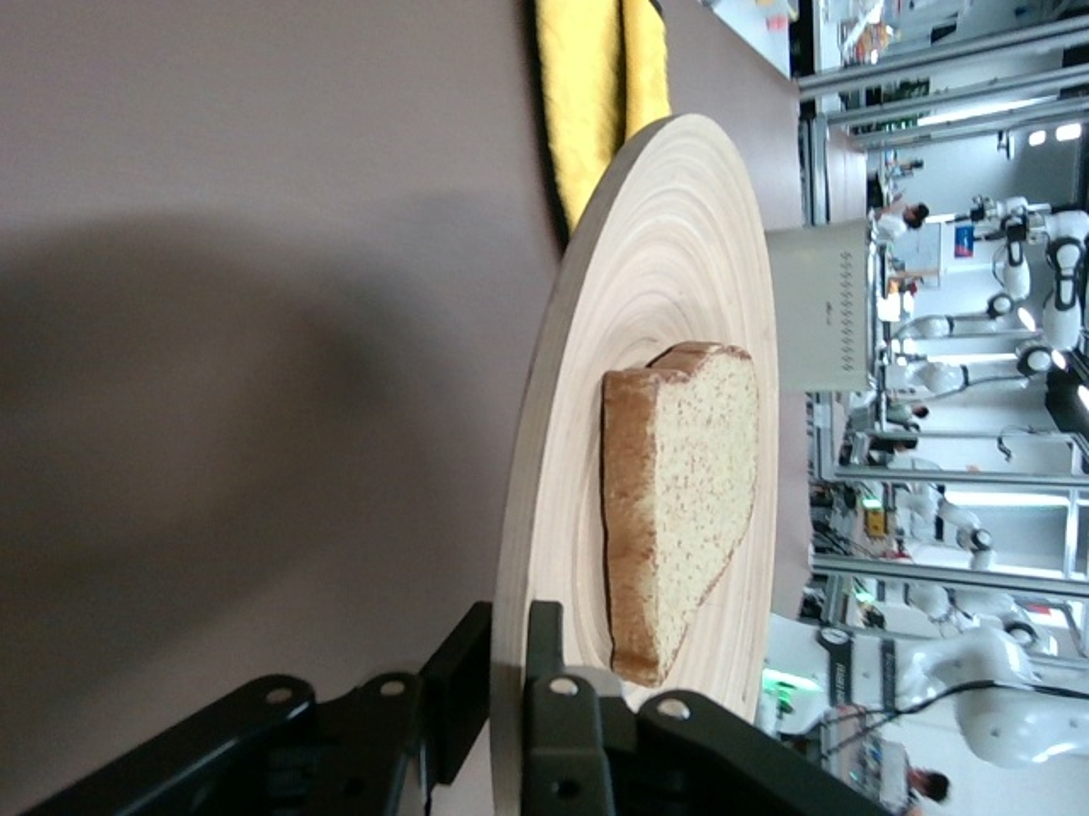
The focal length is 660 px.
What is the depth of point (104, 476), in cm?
19.8
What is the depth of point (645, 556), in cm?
22.1
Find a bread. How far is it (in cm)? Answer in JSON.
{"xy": [678, 417], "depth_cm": 22.6}
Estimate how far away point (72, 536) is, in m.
0.191
